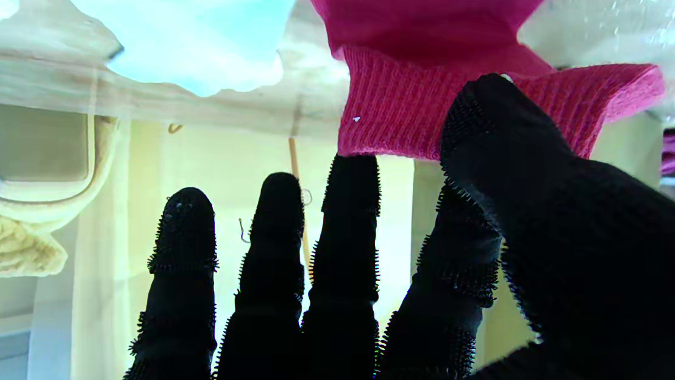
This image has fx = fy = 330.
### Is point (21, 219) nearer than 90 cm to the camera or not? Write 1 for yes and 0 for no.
1

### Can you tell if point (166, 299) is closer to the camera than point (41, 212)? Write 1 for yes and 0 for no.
1

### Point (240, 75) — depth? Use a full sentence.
In this image, the depth of point (240, 75) is roughly 19.5 cm.

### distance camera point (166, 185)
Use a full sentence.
The camera depth at point (166, 185) is 44.0 cm.

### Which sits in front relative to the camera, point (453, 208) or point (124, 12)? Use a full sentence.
Of point (453, 208) and point (124, 12), the shallower in depth is point (453, 208).

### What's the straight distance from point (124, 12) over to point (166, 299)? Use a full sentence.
Going straight from point (124, 12) to point (166, 299) covers 12.2 cm.

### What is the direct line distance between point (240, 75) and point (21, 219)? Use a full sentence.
The estimated distance from point (21, 219) to point (240, 75) is 34.7 cm.

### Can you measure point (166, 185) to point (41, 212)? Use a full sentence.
A string stretched from point (166, 185) to point (41, 212) would measure 13.4 cm.

